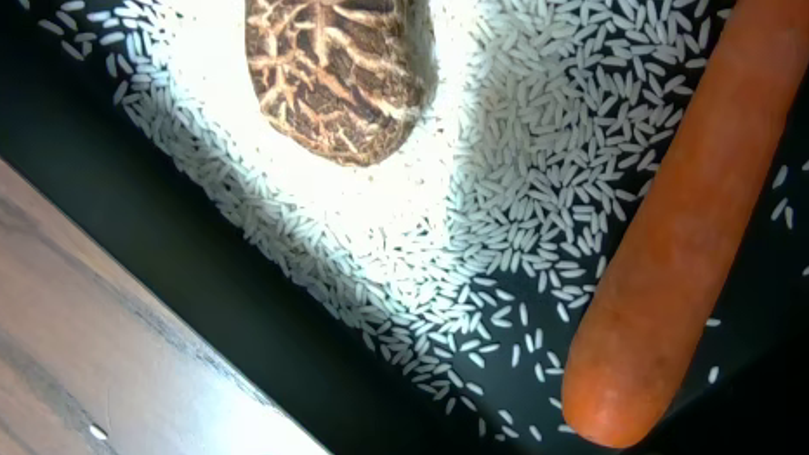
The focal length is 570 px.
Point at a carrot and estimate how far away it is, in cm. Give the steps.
Pixel: (639, 329)
Edges: (654, 182), (747, 222)
Apparent span = √((747 − 654)² + (222 − 182)²) = 101 px
Real span ≈ 2.5 cm
Depth = focal length × real span ÷ apparent span = 570 × 2.5 ÷ 101 = 14.1 cm
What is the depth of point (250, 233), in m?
0.165
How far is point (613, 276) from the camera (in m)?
0.149
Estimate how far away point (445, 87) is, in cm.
15.1
